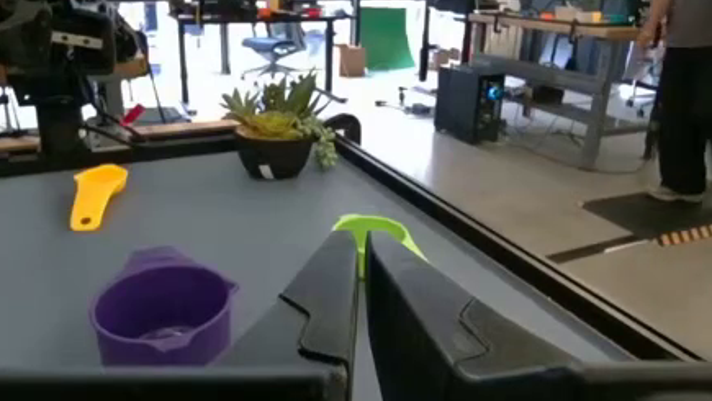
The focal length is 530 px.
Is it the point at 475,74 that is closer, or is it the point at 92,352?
the point at 92,352

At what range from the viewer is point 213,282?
1.072ft

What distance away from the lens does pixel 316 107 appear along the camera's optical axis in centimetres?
66.7

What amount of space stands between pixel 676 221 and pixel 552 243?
64.8 centimetres

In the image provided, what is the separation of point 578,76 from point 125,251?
3.336 meters

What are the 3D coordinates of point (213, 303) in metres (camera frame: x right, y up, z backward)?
(-0.089, -0.064, -0.331)

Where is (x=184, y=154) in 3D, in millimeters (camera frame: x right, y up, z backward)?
(-206, 55, -620)

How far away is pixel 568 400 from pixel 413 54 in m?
4.502

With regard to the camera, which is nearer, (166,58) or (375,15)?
(166,58)

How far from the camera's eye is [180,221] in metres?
0.463

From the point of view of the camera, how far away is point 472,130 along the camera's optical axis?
336.7 cm

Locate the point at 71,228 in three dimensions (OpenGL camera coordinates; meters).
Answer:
(-0.245, -0.024, -0.442)

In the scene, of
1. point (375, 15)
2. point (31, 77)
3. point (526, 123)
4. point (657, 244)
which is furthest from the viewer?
point (375, 15)

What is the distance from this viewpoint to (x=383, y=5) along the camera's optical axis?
4116mm

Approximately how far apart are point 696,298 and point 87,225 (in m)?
2.044

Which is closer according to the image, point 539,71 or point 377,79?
point 539,71

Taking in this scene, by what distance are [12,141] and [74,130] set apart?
0.084 m

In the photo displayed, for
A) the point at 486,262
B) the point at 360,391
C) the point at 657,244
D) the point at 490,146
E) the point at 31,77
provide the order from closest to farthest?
the point at 360,391 < the point at 486,262 < the point at 31,77 < the point at 657,244 < the point at 490,146

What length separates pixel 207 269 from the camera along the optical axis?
0.327m

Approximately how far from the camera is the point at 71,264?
1.290 feet

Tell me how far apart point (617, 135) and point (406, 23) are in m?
1.796

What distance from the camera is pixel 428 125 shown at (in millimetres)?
3537

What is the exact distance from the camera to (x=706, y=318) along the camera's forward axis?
182.1 cm
